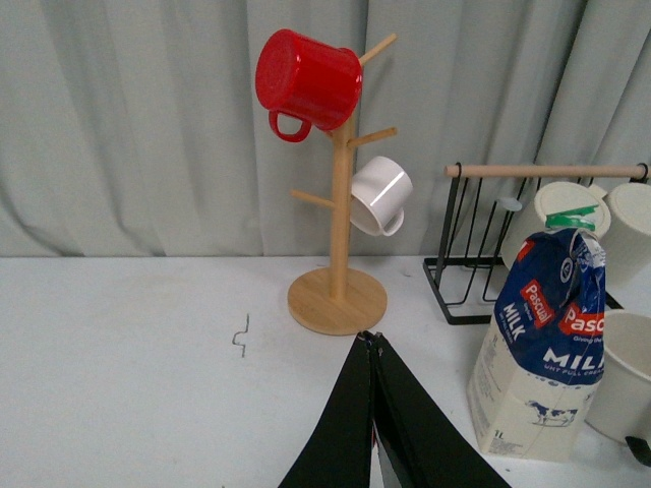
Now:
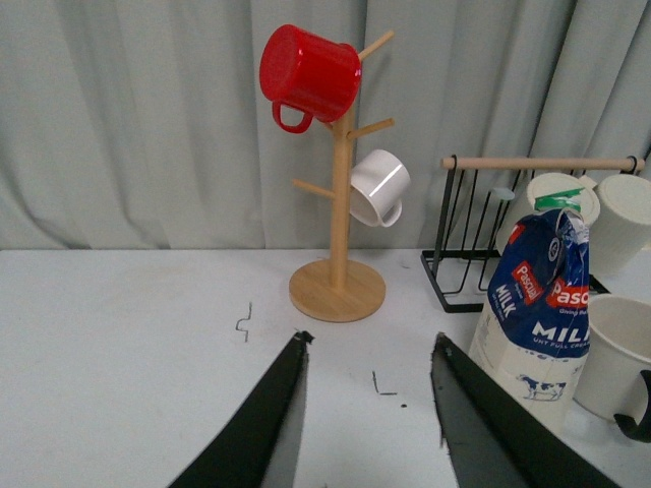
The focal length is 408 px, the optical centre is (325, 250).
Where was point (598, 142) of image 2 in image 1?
[607, 148]
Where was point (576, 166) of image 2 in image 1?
[584, 174]
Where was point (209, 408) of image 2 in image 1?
[203, 429]
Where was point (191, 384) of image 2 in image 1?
[186, 403]
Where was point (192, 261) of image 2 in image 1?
[188, 270]
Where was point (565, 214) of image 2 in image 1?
[579, 234]
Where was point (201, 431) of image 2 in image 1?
[196, 455]
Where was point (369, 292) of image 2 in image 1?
[370, 303]
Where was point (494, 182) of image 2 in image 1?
[499, 189]
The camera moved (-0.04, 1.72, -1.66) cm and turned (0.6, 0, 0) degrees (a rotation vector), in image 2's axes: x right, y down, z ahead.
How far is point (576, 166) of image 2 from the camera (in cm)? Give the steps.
In image 1: (584, 174)
Lens distortion: small
Corrected for the turn = (584, 174) rotated by (-0.6, 0, 0) degrees = (584, 178)
Disparity in y = 178 - 166 = 12 px
Pixels from centre = 178 - 250 = -72 px
Depth = (focal length × move down - pixels from centre × move ahead) / disparity = (408 × 1.72 - (-72) × (-1.66)) / 12 = (701.76 - 119.52) / 12 = 582.24 / 12 = 48.5 cm
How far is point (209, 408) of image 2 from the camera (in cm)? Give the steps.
In image 1: (203, 429)
Lens distortion: small
Corrected for the turn = (203, 429) rotated by (-0.6, 0, 0) degrees = (202, 434)
Disparity in y = 434 - 408 = 26 px
Pixels from centre = 434 - 250 = 184 px
Depth = (focal length × move down - pixels from centre × move ahead) / disparity = (408 × 1.72 - 184 × (-1.66)) / 26 = (701.76 - (-305.44)) / 26 = 1007.2 / 26 = 38.7 cm
